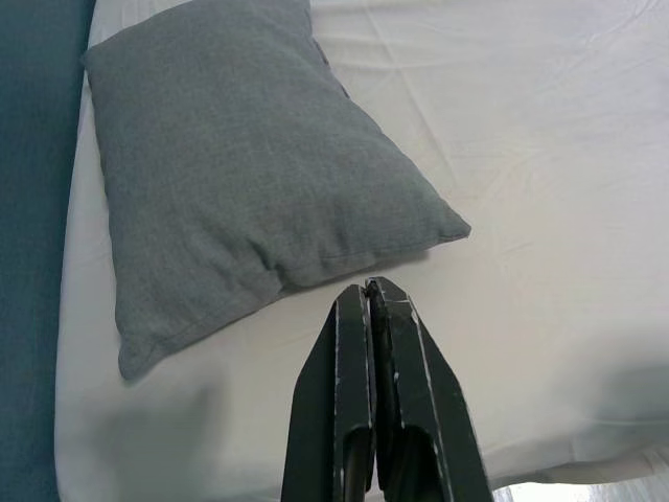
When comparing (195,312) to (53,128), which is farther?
(53,128)

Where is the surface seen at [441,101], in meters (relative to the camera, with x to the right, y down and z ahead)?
(0.103, -0.146, 0.418)

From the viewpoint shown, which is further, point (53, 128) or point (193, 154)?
point (53, 128)

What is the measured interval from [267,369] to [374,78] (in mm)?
315

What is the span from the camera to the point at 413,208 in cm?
30.4

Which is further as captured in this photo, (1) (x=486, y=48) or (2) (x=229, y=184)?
(1) (x=486, y=48)

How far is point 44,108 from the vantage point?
42.9 centimetres

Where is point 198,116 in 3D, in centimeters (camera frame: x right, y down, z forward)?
(-10.3, -9.8, 31.3)

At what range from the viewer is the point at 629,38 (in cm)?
42.7

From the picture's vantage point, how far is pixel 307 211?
290 millimetres

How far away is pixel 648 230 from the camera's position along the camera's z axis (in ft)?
1.130

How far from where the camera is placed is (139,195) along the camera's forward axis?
0.999ft

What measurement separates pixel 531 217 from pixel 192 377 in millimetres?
312

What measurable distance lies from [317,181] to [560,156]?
232 millimetres

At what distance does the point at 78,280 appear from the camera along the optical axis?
0.388 meters

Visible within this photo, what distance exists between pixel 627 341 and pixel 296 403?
334mm

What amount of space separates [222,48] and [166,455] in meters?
0.326

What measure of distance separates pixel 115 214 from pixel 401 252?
21.8 centimetres

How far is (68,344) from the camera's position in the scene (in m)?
0.359

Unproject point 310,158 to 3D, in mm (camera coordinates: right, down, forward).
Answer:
(-18, -64, 295)

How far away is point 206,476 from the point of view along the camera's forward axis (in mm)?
311
